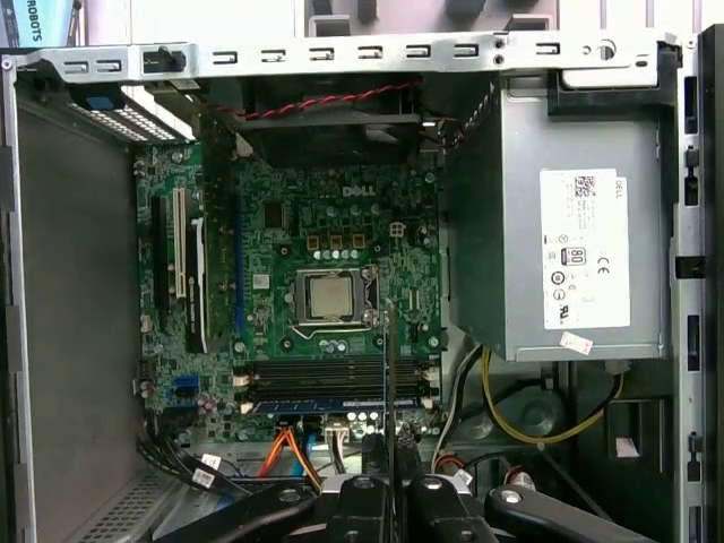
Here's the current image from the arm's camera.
Estimate, in the real 3D scene, the distance from the spot at pixel x=367, y=50 to the spot at pixel x=566, y=389. In cm, please. Just the number.
30.9
What's the depth to the spot at pixel x=198, y=52? In cm, please. Just the number.
20.3
Which of these is closer to the viewer: the spot at pixel x=621, y=110 or the spot at pixel x=255, y=295?
spot at pixel x=621, y=110
In the actual world, the spot at pixel x=54, y=108 is how far from the spot at pixel x=198, y=52? In cm, please. Just the number.
12.9
So how far away from us is the spot at pixel x=54, y=108 in this picture? In cm, please. Just the number.
26.8
Which has the larger depth value, the spot at pixel x=525, y=396 or the spot at pixel x=367, y=50?
spot at pixel x=525, y=396
what depth is the spot at pixel x=566, y=389 at
In cm, please. Just the number.
37.2
Please estimate how far the spot at pixel x=621, y=110 lies from the spot at pixel x=525, y=396. In cm, please. Just the number.
24.1
